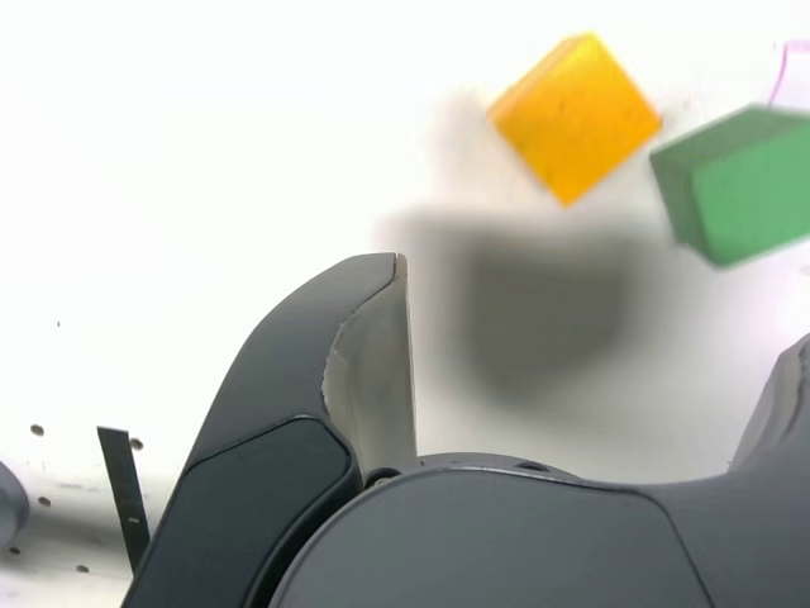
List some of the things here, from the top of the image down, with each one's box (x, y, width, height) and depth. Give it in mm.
- orange block: [489, 34, 172, 171], 162 mm
- green block: [651, 106, 159, 159], 167 mm
- black strip: [97, 427, 54, 146], 310 mm

